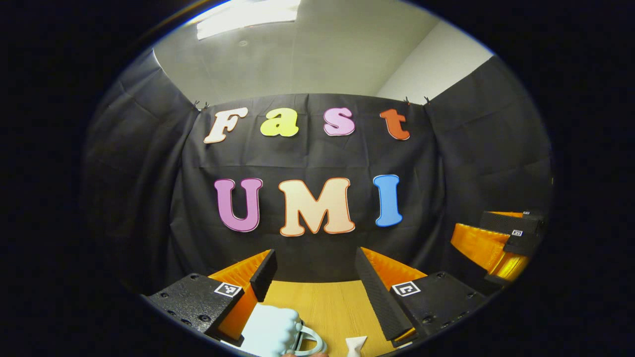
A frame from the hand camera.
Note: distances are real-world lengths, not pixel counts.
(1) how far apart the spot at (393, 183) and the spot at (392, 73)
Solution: 2225 mm
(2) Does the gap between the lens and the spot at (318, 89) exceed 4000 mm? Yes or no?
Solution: no
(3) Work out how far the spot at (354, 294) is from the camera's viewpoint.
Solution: 514 mm
